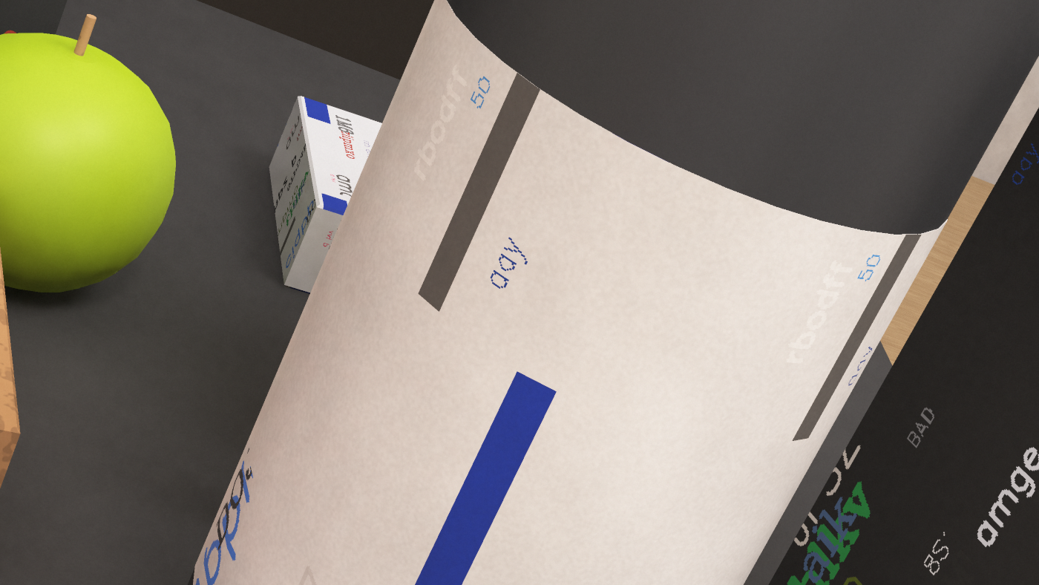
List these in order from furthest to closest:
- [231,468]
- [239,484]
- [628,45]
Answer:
[231,468] > [239,484] > [628,45]

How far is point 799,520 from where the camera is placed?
21.97 inches

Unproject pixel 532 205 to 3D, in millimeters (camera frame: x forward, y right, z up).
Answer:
(274, 2, 12)

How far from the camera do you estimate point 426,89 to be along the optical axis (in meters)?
0.290

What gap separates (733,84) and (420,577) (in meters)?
0.091

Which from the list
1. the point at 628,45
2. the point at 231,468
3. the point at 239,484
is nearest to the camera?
the point at 628,45

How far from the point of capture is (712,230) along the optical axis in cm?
26.9

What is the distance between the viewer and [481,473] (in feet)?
0.943

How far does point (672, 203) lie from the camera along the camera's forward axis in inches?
10.56

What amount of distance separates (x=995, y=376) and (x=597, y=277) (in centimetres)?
9.8

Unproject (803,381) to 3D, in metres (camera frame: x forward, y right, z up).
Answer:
(0.289, 0.042, -0.013)

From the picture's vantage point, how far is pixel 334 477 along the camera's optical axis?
11.84 inches

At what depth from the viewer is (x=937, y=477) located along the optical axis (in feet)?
1.133

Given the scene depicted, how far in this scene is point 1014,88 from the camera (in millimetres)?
284

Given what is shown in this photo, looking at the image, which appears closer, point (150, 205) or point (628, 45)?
point (628, 45)

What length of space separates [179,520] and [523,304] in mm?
174

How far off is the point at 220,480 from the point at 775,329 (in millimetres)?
203

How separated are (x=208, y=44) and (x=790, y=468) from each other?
0.447m

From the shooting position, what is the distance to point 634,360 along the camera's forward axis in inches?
10.93

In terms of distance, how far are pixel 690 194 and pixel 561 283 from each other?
23mm

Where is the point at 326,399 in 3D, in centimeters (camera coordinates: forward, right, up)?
(30.3, -3.0, -1.7)

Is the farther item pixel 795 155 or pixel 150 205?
pixel 150 205

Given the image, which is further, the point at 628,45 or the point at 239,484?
the point at 239,484
